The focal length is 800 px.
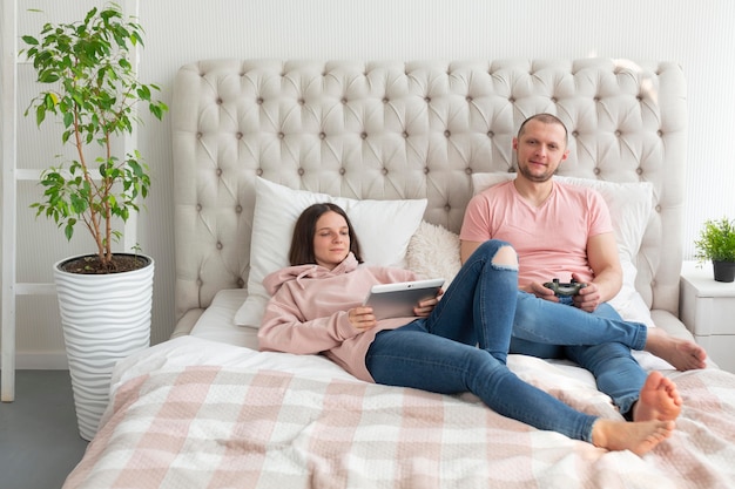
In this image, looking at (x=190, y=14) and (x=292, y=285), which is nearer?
(x=292, y=285)

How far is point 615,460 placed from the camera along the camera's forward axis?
5.08 ft

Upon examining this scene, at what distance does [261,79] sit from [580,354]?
4.66 feet

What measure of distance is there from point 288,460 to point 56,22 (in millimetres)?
2020

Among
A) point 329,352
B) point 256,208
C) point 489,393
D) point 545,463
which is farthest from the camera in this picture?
point 256,208

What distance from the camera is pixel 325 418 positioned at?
1.75 meters

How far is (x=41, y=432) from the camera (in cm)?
259

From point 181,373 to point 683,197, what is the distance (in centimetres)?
186

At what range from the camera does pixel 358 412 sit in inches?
70.6

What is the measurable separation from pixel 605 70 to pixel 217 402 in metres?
1.77

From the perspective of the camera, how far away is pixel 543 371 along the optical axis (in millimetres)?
1977

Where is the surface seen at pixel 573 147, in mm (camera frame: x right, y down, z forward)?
(704, -333, 2742)

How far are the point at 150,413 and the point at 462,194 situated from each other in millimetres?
1400

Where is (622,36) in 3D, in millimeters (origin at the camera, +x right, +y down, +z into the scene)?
(916, -745, 2877)

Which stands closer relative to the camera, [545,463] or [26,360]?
[545,463]

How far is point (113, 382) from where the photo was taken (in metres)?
2.08

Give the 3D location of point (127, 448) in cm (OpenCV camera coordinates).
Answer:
(-48, 41, 161)

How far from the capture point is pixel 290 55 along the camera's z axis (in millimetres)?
2906

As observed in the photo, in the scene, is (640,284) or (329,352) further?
(640,284)

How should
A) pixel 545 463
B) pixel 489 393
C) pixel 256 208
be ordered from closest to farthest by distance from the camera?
pixel 545 463, pixel 489 393, pixel 256 208

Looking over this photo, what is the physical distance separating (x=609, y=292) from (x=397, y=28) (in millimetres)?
1218

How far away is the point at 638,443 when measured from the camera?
1.62 metres

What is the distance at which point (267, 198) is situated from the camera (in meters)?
2.65
